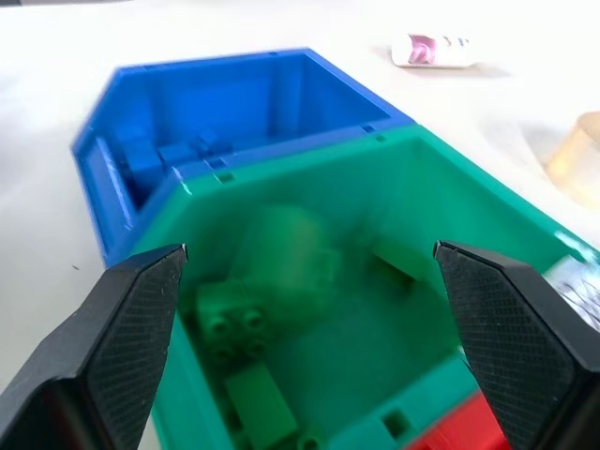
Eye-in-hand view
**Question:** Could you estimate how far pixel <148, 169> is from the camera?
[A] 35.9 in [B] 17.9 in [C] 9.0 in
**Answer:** C

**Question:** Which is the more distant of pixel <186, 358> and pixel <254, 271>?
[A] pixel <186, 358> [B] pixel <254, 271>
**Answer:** B

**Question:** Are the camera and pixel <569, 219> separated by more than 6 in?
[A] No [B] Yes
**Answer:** B

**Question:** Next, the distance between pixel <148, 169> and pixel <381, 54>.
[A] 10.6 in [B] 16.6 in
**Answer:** B

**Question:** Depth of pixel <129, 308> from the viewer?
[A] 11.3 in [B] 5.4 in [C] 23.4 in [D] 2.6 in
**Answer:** D

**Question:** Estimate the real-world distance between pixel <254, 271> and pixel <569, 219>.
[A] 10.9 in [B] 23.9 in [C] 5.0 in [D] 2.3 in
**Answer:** A

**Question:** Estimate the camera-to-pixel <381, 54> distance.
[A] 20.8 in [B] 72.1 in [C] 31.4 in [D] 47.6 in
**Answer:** A

